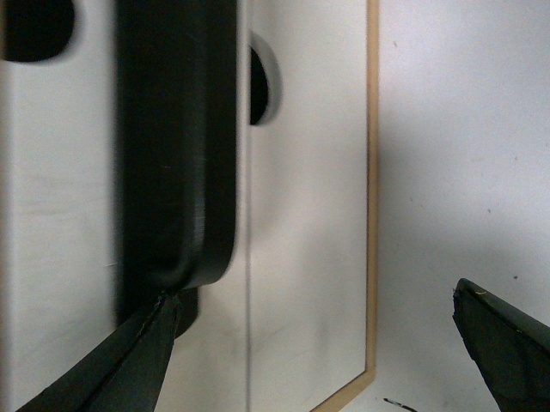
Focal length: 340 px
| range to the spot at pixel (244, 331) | 151 mm. |
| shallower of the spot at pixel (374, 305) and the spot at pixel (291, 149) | The spot at pixel (291, 149). |
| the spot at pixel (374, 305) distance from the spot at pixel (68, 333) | 193 mm. |
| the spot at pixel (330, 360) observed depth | 200 mm. |
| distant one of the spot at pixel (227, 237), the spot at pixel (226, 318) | The spot at pixel (226, 318). |
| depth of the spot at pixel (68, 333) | 94 mm. |
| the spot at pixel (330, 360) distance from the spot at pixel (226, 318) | 88 mm. |
